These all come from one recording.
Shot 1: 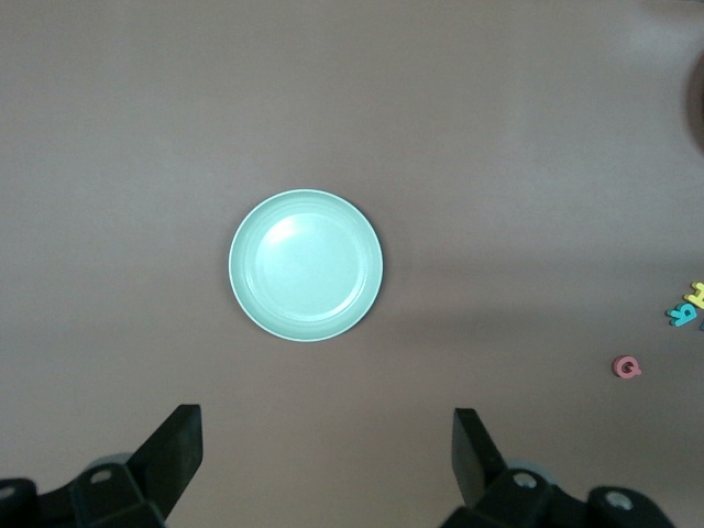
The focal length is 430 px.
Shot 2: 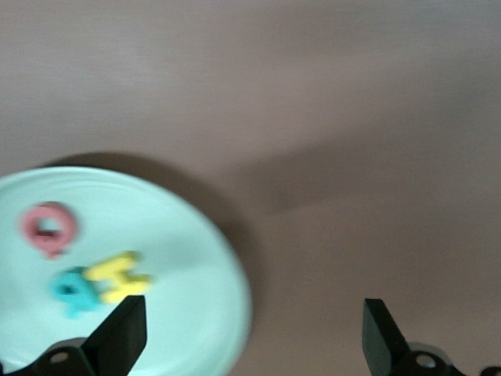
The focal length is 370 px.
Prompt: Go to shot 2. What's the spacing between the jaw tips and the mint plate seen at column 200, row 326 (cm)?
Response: 12.6 centimetres.

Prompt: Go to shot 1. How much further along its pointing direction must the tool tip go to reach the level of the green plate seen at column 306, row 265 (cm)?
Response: Roughly 41.5 centimetres ahead of the tips.

